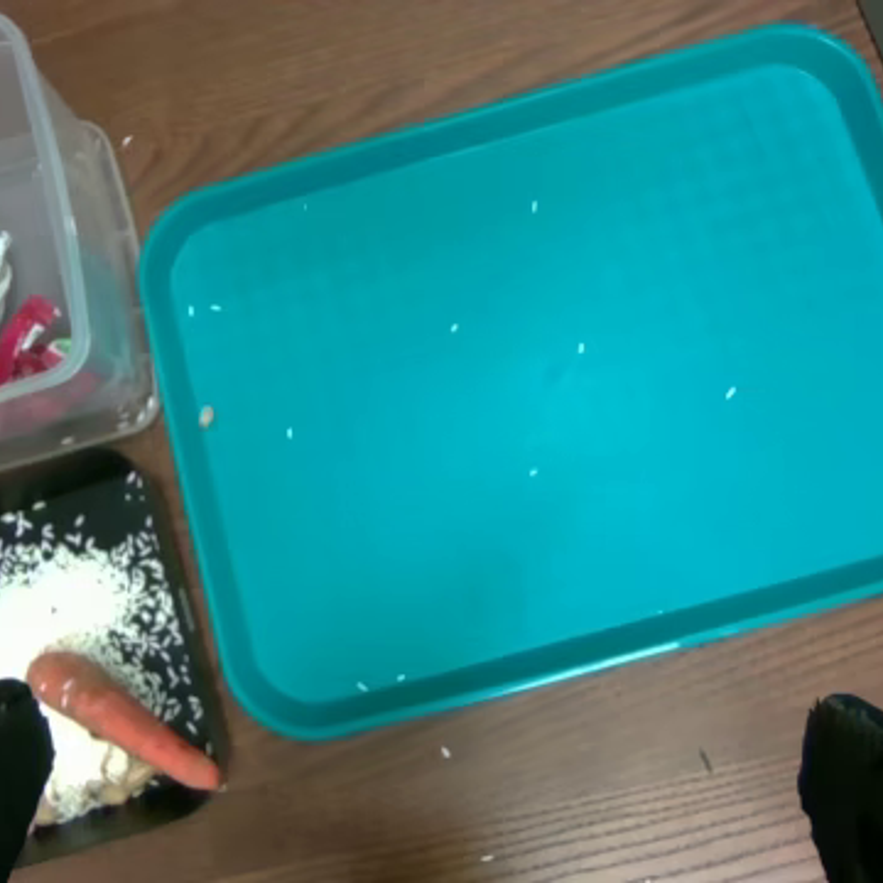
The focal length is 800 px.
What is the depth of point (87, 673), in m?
0.40
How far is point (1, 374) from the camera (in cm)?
42.0
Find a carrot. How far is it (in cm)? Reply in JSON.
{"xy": [84, 695], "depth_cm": 39.0}
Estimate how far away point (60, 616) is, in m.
0.43
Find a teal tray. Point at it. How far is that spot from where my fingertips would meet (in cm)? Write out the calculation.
Where the fingertips would meet: pixel (420, 725), depth ~ 9.5 cm
Teal tray: pixel (558, 329), depth ~ 42.9 cm
Ahead = object depth - fingertip depth = 42.9 - 9.5 = 33.4 cm
Right of the fingertips ~ 7.1 cm
Down from the fingertips ~ -9.5 cm
Total distance = sqrt(ahead**2 + right**2 + down**2) = sqrt(33.4**2 + 7.1**2 + (-9.5)**2) = 35.4 cm
